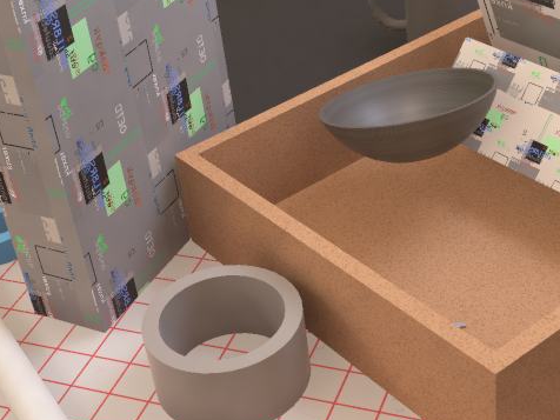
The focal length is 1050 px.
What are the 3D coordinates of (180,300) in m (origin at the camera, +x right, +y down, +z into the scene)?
(-0.061, 0.056, 0.651)

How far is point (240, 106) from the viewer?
933mm

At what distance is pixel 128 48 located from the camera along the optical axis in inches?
26.11

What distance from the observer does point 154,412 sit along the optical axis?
0.63m

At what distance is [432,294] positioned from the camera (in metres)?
0.69

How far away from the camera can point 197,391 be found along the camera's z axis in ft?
1.96

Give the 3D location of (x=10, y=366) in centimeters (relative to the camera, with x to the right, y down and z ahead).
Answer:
(-16.5, 9.6, 64.5)

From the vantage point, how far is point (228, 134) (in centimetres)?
74.4

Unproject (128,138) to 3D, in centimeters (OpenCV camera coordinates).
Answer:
(-9.8, -4.7, 68.1)

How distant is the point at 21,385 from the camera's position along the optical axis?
24.78 inches

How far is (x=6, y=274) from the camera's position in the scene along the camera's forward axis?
30.15 inches

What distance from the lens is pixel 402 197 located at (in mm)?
781
